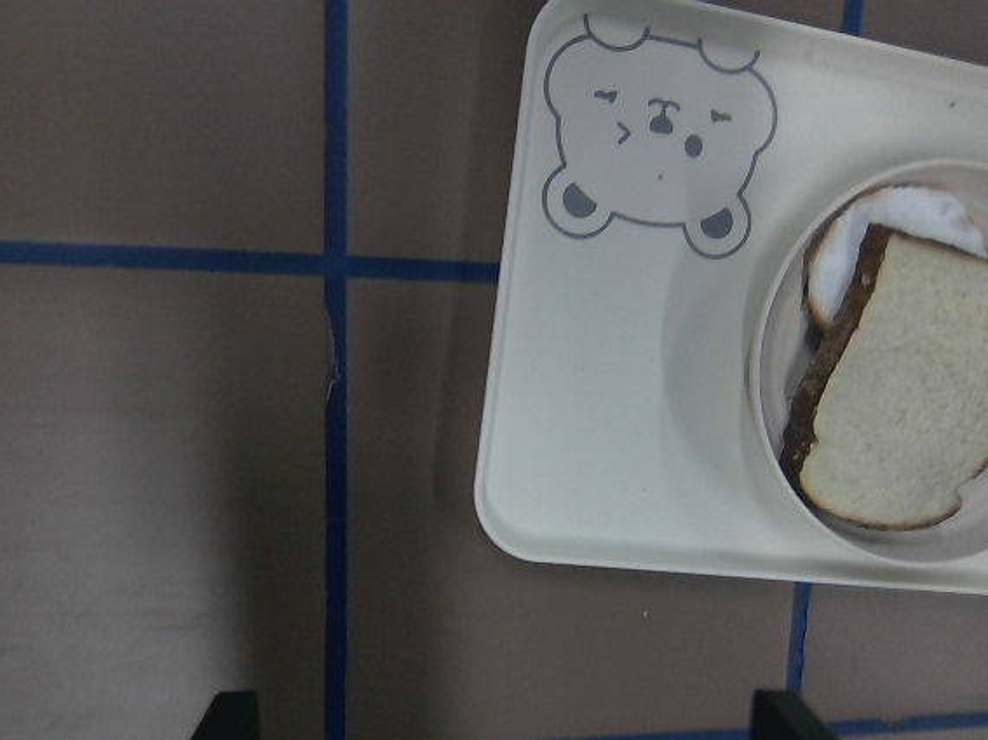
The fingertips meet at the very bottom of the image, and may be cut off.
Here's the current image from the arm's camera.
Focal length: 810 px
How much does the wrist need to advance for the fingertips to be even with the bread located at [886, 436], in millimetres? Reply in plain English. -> The axial distance from the jaws to the bread located at [886, 436] is 224 millimetres.
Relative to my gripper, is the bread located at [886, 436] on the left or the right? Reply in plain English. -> The side of the gripper that the bread located at [886, 436] is on is the right.
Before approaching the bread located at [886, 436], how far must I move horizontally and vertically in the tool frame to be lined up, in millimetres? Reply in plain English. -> To center the bread located at [886, 436] on the tool axis, the gripper moves 197 millimetres right and 26 millimetres up.
